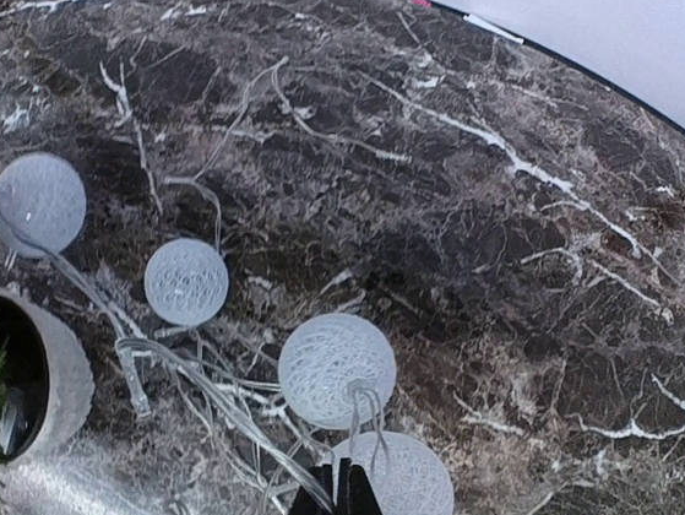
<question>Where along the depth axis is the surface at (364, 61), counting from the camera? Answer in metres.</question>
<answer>0.320 m</answer>
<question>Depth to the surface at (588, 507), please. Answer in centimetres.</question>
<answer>23.8 cm</answer>
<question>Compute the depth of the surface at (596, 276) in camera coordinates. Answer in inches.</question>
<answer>11.3 in</answer>
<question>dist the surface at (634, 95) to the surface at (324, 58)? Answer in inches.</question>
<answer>13.0 in</answer>
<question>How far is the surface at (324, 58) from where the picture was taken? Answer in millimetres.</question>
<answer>318 mm</answer>
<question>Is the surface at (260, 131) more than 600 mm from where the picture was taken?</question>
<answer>no</answer>
